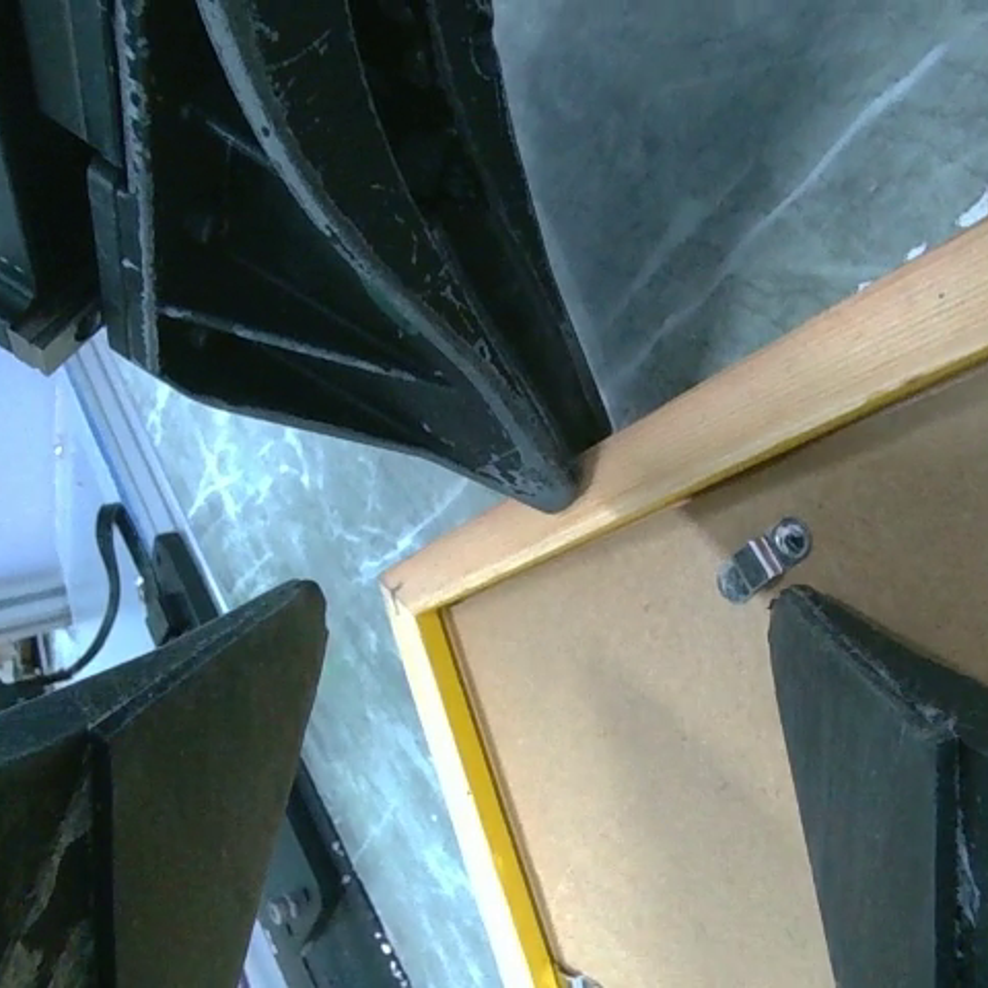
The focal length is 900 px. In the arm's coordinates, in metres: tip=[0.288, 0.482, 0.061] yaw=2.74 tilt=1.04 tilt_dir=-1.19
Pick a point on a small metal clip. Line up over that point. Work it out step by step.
Small metal clip: pixel (766, 558)
Spot straight below the gripper: (692, 564)
Offset right in the picture ≈ 0.017 m
Offset up in the picture ≈ 0.005 m
Picture right, in the arm's axes = (cos(yaw), sin(yaw)) = (cos(2.74), sin(2.74)) = (-0.920, 0.391)
Picture up, in the arm's axes = (-sin(yaw), cos(yaw)) = (-0.391, -0.920)
Move = offset right × picture right + offset up × picture up = 0.017 × (-0.920, 0.391) + 0.005 × (-0.391, -0.920) = (-0.018, 0.002) m
Goal = tip + move = (0.288, 0.482) + (-0.018, 0.002) = (0.270, 0.484) m
Length of the move = √((-0.018)² + 0.002²) = 0.018 m
Lined up to begin with (within 0.02 m)? 0.018 < 0.02, so yes
